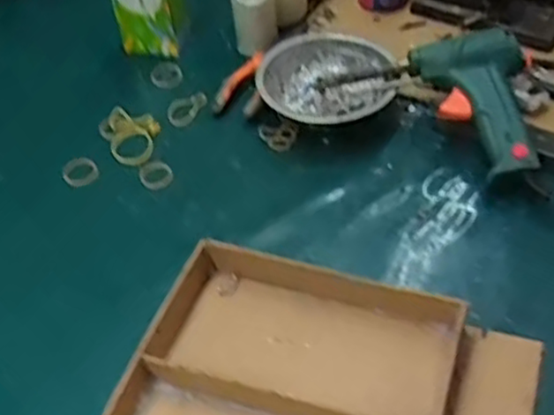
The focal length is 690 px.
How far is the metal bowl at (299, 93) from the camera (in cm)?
64.7
